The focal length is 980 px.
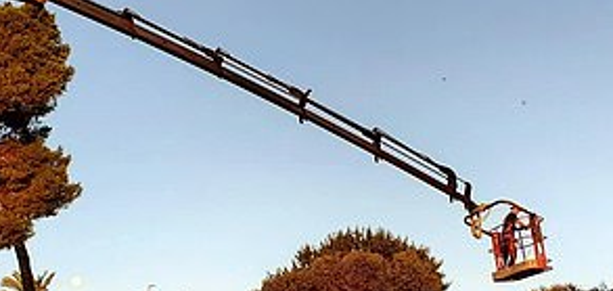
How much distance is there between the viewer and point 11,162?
27.2m

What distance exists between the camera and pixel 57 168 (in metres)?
27.7

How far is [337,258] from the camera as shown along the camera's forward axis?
152 feet

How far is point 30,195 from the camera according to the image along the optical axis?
26817 mm

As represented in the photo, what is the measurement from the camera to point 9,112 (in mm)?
27796

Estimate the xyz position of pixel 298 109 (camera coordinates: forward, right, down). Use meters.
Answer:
(16.34, -0.13, -0.58)

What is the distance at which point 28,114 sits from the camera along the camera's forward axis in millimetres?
28228

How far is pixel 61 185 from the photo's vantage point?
2744 cm

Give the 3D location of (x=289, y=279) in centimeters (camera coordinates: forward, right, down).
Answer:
(4484, -76, 618)

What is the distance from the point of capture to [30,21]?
1119 inches

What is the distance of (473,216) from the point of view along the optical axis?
1652 centimetres
